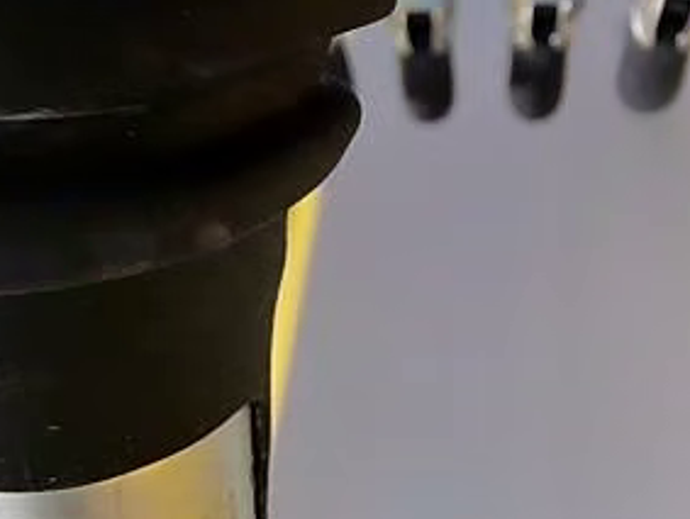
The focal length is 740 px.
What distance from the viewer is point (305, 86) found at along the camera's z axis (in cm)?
6.9

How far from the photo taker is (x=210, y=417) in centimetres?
8.0

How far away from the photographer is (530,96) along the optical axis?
18.8 centimetres

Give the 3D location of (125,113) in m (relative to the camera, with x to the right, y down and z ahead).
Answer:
(-0.017, -0.011, 0.058)

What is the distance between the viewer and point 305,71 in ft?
0.226

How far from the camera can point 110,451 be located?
0.077m

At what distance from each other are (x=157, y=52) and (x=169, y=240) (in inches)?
0.59

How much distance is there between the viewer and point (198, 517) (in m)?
0.086

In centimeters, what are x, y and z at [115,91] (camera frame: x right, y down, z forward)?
(-1.6, -1.2, 5.4)

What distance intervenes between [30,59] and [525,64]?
140 mm

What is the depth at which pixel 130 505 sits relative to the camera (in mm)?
81

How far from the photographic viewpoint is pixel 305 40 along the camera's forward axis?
0.063 metres

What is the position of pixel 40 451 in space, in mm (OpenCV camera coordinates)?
(-28, 18, 75)

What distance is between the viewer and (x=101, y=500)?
0.263 ft
